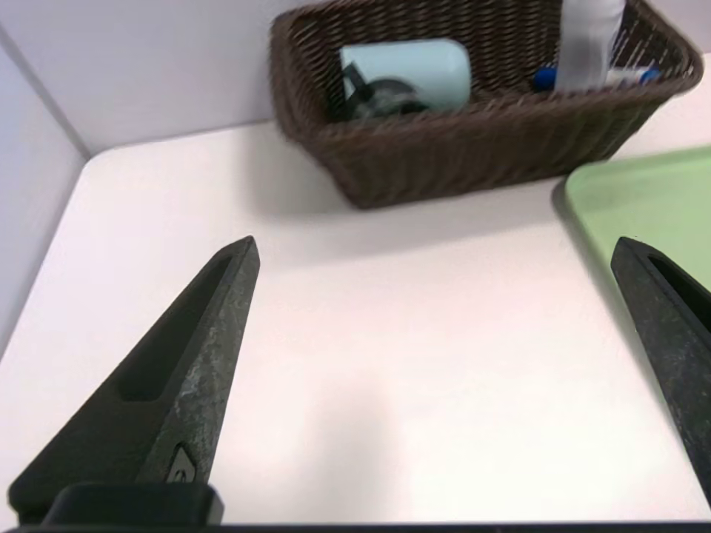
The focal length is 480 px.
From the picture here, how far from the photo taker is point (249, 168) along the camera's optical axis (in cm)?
45.3

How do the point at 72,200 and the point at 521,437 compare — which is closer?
the point at 521,437

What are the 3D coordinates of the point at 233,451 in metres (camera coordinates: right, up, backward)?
(-0.070, -0.107, -0.284)

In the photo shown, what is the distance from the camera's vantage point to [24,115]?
1.408 feet

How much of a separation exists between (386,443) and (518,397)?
0.081m

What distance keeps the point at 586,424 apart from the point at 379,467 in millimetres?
118

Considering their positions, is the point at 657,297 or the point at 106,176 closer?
the point at 657,297

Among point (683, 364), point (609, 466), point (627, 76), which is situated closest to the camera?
point (683, 364)

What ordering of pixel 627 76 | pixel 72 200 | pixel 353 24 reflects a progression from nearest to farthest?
pixel 627 76
pixel 353 24
pixel 72 200

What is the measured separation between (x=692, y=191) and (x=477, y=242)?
0.175 m

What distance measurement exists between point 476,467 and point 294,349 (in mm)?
135

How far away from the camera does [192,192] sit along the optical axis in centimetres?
44.0

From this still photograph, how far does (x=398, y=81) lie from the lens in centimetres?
38.0

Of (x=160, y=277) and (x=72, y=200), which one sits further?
(x=72, y=200)

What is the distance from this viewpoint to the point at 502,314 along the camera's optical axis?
12.21 inches

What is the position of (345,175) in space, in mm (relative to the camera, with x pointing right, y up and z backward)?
(-6, 65, -344)

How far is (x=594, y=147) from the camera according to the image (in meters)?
0.351

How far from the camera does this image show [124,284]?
38.2cm

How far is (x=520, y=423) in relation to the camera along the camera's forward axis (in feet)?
0.867

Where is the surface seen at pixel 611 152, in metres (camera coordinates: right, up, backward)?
(0.204, 0.091, -0.363)

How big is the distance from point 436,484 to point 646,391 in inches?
5.20

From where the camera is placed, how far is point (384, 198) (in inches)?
14.82

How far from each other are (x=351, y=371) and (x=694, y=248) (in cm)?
25.3
